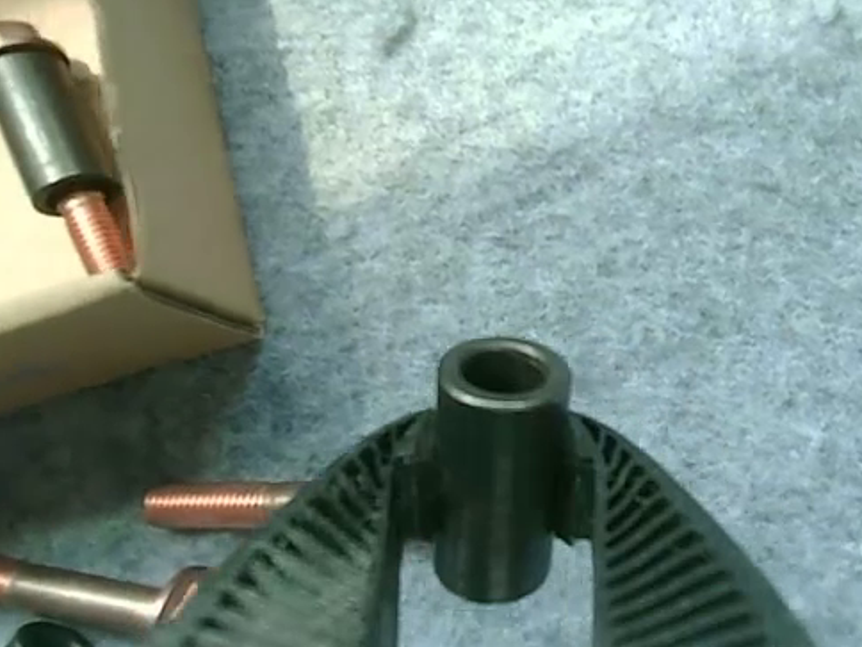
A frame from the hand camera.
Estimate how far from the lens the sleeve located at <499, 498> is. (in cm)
roughly 11.2 cm
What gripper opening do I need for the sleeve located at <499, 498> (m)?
roughly 0.019 m
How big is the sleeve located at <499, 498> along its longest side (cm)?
roughly 3.9 cm
